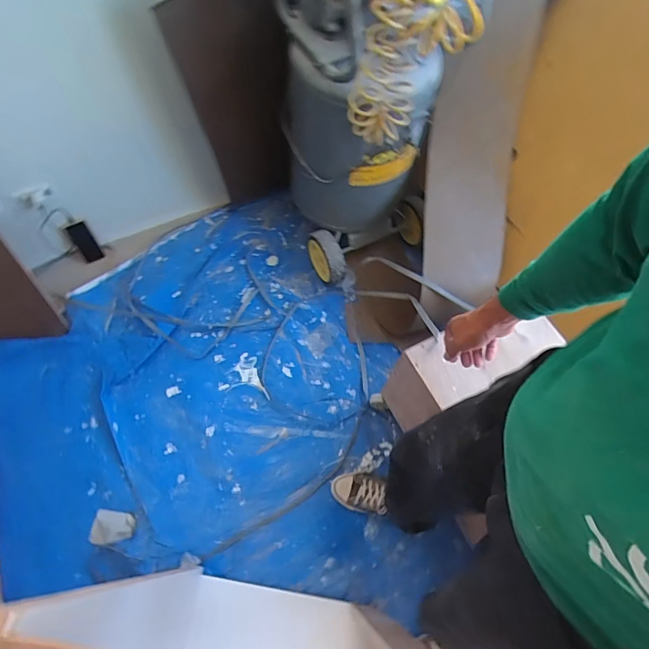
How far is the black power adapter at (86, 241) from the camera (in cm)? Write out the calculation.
Opposite edges: (71, 222), (96, 261)
Real size ≈ 16.2 cm
Apparent size = √((96 - 71)² + (261 - 222)²) = 46 px
Focal length ≈ 430 px
Distance from the camera = focal length × real size / apparent size = 430 × 16.2 / 46 = 151.4 cm
